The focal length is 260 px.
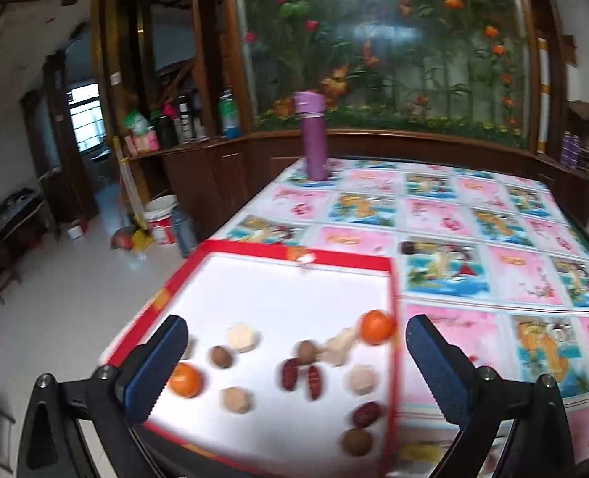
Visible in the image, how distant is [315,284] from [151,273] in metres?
1.64

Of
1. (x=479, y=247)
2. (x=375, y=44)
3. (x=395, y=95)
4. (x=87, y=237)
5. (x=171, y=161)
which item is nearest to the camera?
(x=479, y=247)

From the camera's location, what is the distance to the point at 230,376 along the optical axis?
0.21 m

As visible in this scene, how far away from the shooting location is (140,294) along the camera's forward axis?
55.55 inches

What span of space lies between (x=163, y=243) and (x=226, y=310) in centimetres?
180.5

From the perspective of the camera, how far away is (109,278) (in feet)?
5.17

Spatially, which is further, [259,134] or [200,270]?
[259,134]

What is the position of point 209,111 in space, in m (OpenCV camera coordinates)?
(-0.542, -0.816, 1.441)

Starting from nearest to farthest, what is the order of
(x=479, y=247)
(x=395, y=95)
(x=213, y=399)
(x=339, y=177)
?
(x=213, y=399) → (x=479, y=247) → (x=339, y=177) → (x=395, y=95)

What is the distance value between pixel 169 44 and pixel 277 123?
12.941 ft

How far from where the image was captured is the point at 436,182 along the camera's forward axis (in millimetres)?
563

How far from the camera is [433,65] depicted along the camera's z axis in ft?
3.34

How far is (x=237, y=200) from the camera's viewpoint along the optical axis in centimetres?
166.0

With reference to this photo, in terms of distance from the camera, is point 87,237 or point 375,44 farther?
point 87,237

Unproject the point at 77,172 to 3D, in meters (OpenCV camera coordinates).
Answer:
(-2.805, -0.878, 2.397)

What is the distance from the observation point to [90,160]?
2.98m

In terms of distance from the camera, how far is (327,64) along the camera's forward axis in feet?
3.86

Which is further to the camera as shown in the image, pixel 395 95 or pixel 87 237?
pixel 87 237

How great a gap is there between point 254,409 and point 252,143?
1501 millimetres

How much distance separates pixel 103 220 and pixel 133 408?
3394 millimetres

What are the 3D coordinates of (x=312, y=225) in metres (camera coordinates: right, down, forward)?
(0.031, -0.024, 0.449)

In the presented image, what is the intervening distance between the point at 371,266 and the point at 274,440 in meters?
0.23

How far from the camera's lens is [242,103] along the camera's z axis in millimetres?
1374
